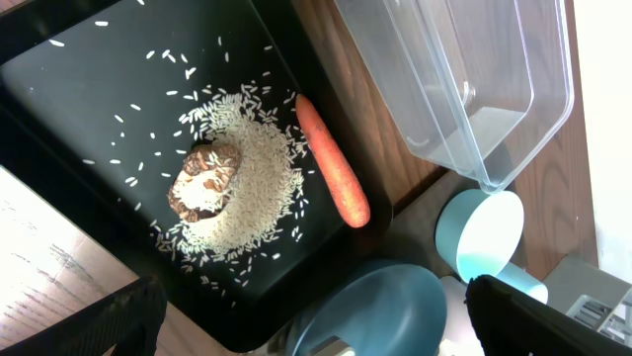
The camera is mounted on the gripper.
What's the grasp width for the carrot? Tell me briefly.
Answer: The width across the carrot works out to 2.2 cm.
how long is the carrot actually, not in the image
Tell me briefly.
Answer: The true length of the carrot, not its pixel size, is 13.1 cm.
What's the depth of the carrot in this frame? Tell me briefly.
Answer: The carrot has a depth from the camera of 28.7 cm.
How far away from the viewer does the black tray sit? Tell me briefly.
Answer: The black tray appears at a camera distance of 19.8 cm.
